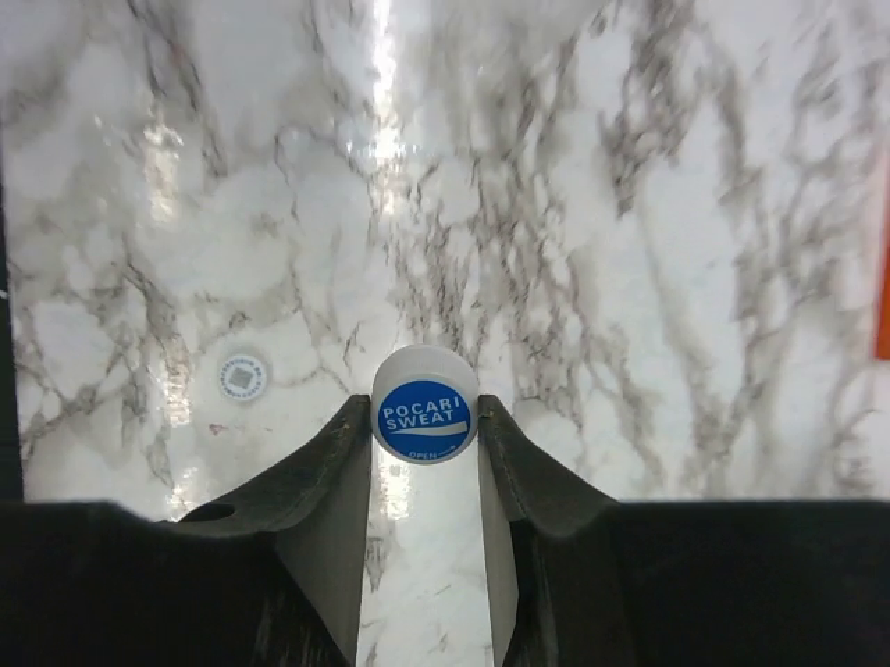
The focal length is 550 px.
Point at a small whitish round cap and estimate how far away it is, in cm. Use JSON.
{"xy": [424, 396], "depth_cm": 13.4}
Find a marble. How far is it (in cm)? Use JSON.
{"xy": [616, 200], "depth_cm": 37.7}
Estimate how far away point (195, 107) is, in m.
0.32
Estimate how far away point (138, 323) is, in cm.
32.2
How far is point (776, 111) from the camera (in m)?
0.40
